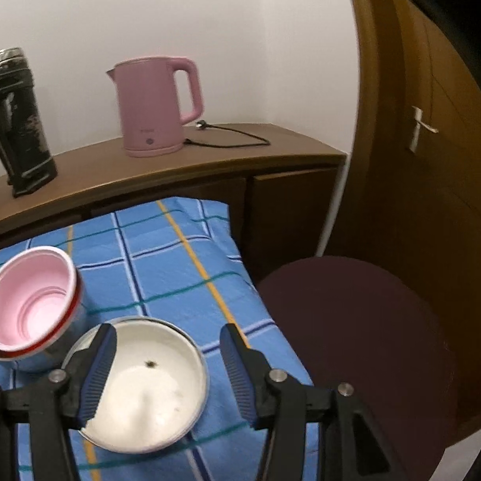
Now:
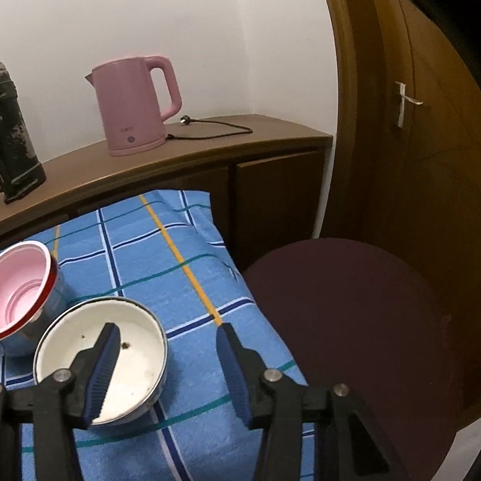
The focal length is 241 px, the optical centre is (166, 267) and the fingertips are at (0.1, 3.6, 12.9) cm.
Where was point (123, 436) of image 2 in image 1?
[152, 456]
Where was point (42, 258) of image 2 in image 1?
[62, 267]
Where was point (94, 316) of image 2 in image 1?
[123, 336]
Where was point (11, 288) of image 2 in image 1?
[24, 293]
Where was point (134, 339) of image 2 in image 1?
[161, 359]
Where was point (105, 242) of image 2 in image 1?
[124, 249]
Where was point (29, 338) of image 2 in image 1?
[51, 356]
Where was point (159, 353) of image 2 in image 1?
[193, 376]
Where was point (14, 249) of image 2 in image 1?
[30, 253]
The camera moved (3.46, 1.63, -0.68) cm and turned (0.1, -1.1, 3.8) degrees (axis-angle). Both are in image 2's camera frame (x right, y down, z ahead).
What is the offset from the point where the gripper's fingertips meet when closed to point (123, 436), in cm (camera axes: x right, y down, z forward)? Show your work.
Match in image 1: (152, 456)
Lens distortion: too large to triangulate
Estimated depth ≈ 15.0 cm
Right of the camera ≈ -3.4 cm
Down from the camera ≈ 13.0 cm
Offset = (right, down, depth) − fingertips = (-3.4, 13.0, 15.0) − (0.1, 3.6, 12.9) = (-3.5, 9.4, 2.1) cm
Is that point where the fingertips would close? no
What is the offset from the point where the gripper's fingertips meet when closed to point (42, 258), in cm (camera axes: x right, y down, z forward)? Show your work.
Match in image 1: (62, 267)
Lens distortion: too large to triangulate
Estimated depth ≈ 24.2 cm
Right of the camera ≈ -13.8 cm
Down from the camera ≈ -1.0 cm
Offset = (right, down, depth) − fingertips = (-13.8, -1.0, 24.2) − (0.1, 3.6, 12.9) = (-13.9, -4.6, 11.3) cm
Is that point where the fingertips would close? no
